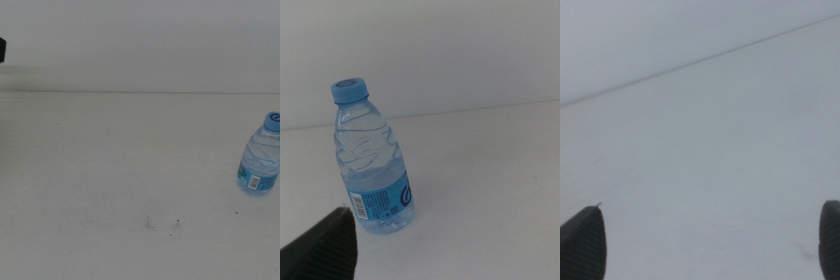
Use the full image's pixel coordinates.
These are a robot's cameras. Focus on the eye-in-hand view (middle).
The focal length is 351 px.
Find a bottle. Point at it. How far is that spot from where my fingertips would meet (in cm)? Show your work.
Where the fingertips would meet: pixel (463, 233), depth ≈ 11.9 cm
Bottle: pixel (370, 168), depth ≈ 34.3 cm
Ahead = object depth - fingertip depth = 34.3 - 11.9 = 22.4 cm
Right of the fingertips ≈ -7.8 cm
Down from the fingertips ≈ -0.4 cm
Total distance = sqrt(ahead^2 + right^2 + down^2) = sqrt(22.4^2 + (-7.8)^2 + (-0.4)^2) = 23.7 cm
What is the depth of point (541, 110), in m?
0.610
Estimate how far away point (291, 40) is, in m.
0.600
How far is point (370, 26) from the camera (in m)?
0.580
